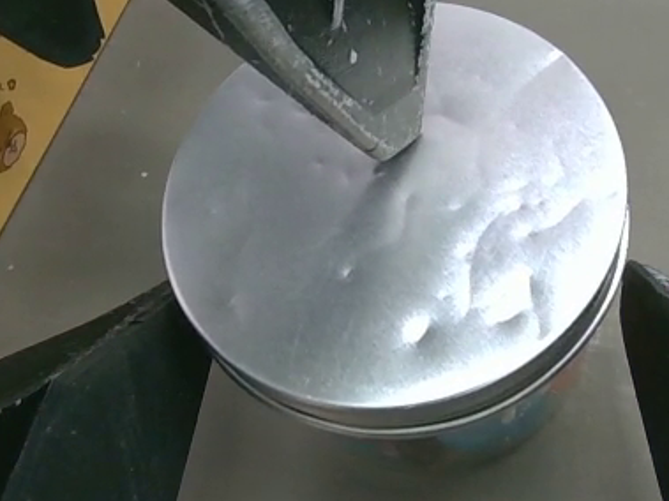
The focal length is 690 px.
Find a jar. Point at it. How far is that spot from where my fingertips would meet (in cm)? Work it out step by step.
Where the fingertips would meet: pixel (415, 284), depth ~ 14.9 cm
Jar: pixel (412, 300), depth ~ 10.3 cm
Forward = object depth - fingertip depth = 10.3 - 14.9 = -4.6 cm
Right of the fingertips ~ -0.1 cm
Down from the fingertips ~ -0.3 cm
Distance = sqrt(forward**2 + right**2 + down**2) = sqrt((-4.6)**2 + (-0.1)**2 + (-0.3)**2) = 4.6 cm
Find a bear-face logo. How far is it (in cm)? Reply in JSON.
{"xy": [0, 149], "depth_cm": 20.1}
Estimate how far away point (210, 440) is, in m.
0.169
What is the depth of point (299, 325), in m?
0.103
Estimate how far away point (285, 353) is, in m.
0.101
